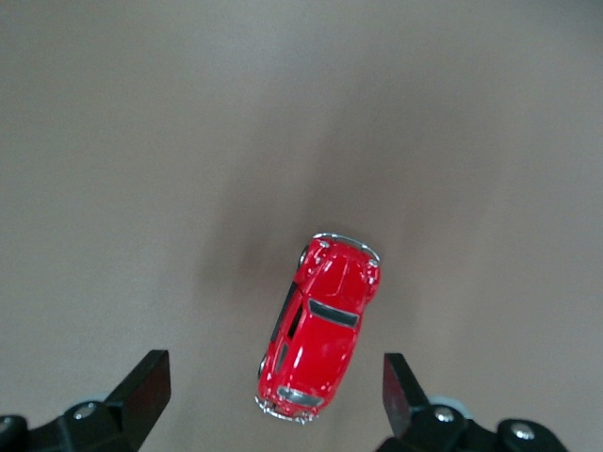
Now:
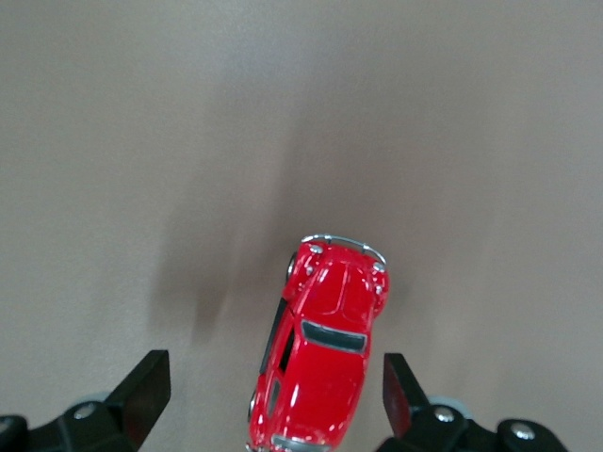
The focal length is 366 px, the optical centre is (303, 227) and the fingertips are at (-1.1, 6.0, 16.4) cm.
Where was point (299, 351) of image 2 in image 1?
[305, 322]
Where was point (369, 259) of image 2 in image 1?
[366, 256]
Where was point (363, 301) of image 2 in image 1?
[358, 289]
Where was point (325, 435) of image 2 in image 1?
[318, 392]
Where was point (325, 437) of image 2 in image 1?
[318, 394]
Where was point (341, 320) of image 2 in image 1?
[340, 301]
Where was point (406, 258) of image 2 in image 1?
[401, 257]
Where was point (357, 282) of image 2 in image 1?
[355, 274]
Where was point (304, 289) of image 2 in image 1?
[312, 275]
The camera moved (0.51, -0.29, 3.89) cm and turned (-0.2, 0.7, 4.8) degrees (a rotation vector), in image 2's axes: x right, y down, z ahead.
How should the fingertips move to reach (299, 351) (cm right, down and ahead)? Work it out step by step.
Match in image 1: (305, 322)
Lens distortion: small
With the camera's turn undone = (305, 322) rotated by (0.2, -0.7, -4.8) degrees = (308, 320)
Parallax in y = 320 - 351 = -31 px
Pixels from centre = 320 - 227 = 93 px
Depth = (focal length * move down - pixels from centre * move ahead) / parallax = (366 * (-0.29) - 93 * 3.89) / (-31) = (-106.14 - 361.77) / (-31) = -467.91 / (-31) = 15.1 cm
Right of the camera = (x - centre x) * depth / focal length = (299 - 303) * 15.1 / 366 = -0.2 cm
Down from the camera = (y - centre y) * depth / focal length = (351 - 227) * 15.1 / 366 = 5.1 cm
Offset = (right, down, depth) - fingertips = (-0.2, 5.1, 15.1) - (-1.1, 6.0, 16.4) = (0.9, -0.9, -1.3) cm
If I closed now, would that point be between the fingertips? yes
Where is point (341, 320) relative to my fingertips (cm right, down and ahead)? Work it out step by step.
Match in image 1: (340, 301)
Lens distortion: small
With the camera's turn undone = (340, 301) rotated by (0.2, -0.7, -4.8) degrees = (341, 296)
Parallax in y = 296 - 320 = -24 px
Pixels from centre = 296 - 227 = 69 px
Depth = (focal length * move down - pixels from centre * move ahead) / parallax = (366 * (-0.29) - 69 * 3.89) / (-24) = (-106.14 - 268.41) / (-24) = -374.55 / (-24) = 15.6 cm
Right of the camera = (x - centre x) * depth / focal length = (341 - 303) * 15.6 / 366 = 1.6 cm
Down from the camera = (y - centre y) * depth / focal length = (320 - 227) * 15.6 / 366 = 4.0 cm
Offset = (right, down, depth) - fingertips = (1.6, 4.0, 15.6) - (-1.1, 6.0, 16.4) = (2.7, -2.0, -0.8) cm
If I closed now, would that point be between the fingertips? no
